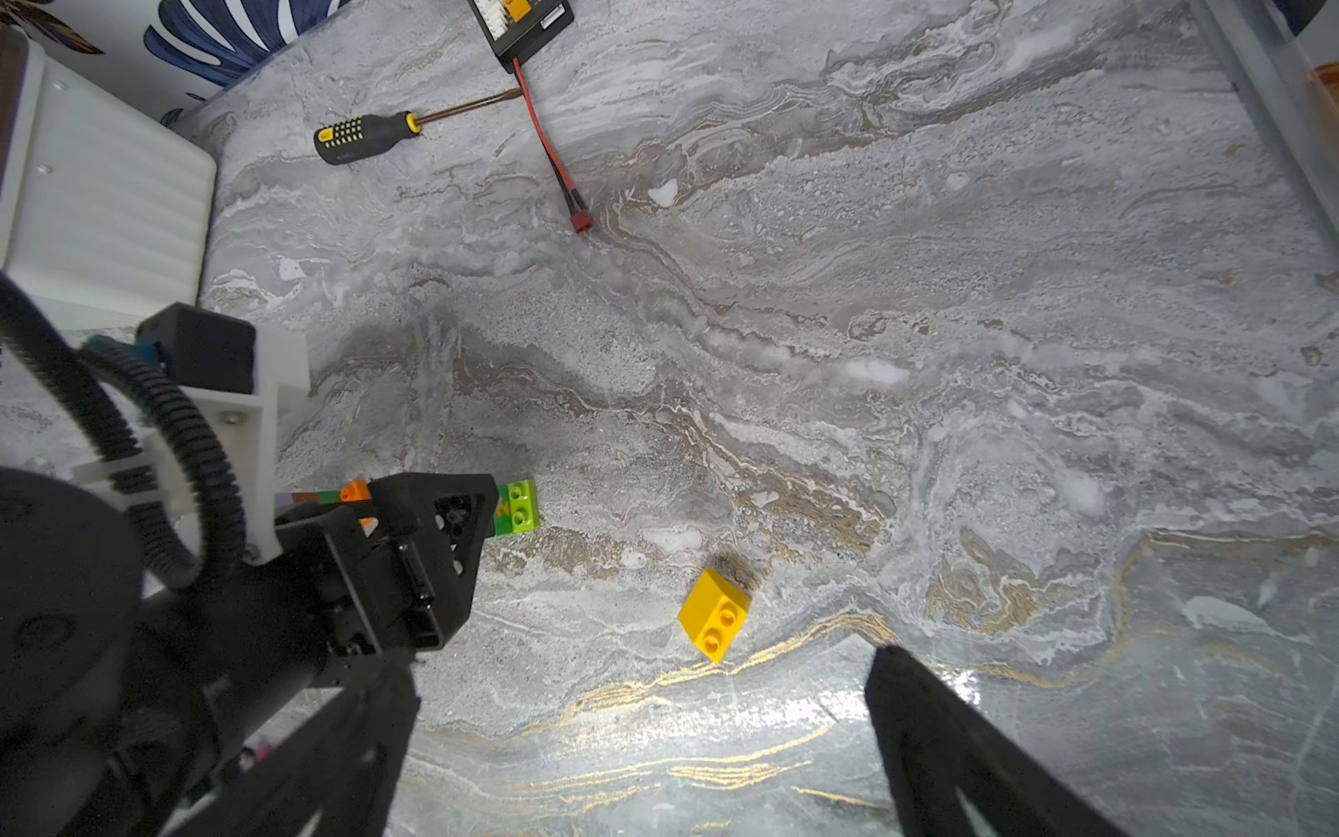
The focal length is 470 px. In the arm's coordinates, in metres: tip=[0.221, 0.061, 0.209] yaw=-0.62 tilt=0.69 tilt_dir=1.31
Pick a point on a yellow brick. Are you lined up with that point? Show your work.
Yellow brick: pixel (715, 614)
Where the gripper would land if lowered straight down: (744, 559)
Offset right in the picture ≈ -0.014 m
Offset up in the picture ≈ -0.025 m
Picture right, in the arm's axes = (cos(yaw), sin(yaw)) = (cos(-0.62), sin(-0.62)) = (0.814, -0.581)
Picture up, in the arm's axes = (-sin(yaw), cos(yaw)) = (0.581, 0.814)
Move = offset right × picture right + offset up × picture up = -0.014 × (0.814, -0.581) + (-0.025) × (0.581, 0.814) = (-0.026, -0.012) m
Target = tip + move = (0.221, 0.061) + (-0.026, -0.012) = (0.195, 0.049) m
Distance to move = √((-0.026)² + (-0.012)²) = 0.029 m
Lined up (within 0.02 m)? 0.029 ≥ 0.02, so no
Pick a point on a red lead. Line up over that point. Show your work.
Red lead: pixel (550, 144)
Where the gripper would land if lowered straight down: (744, 559)
Offset right in the picture ≈ -0.142 m
Offset up in the picture ≈ 0.286 m
Picture right, in the arm's axes = (cos(yaw), sin(yaw)) = (cos(-0.62), sin(-0.62)) = (0.814, -0.581)
Picture up, in the arm's axes = (-sin(yaw), cos(yaw)) = (0.581, 0.814)
Move = offset right × picture right + offset up × picture up = -0.142 × (0.814, -0.581) + 0.286 × (0.581, 0.814) = (0.051, 0.315) m
Target = tip + move = (0.221, 0.061) + (0.051, 0.315) = (0.272, 0.376) m
Distance to move = √(0.051² + 0.315²) = 0.319 m
Lined up already (within 0.02 m)? 0.319 ≥ 0.02, so no
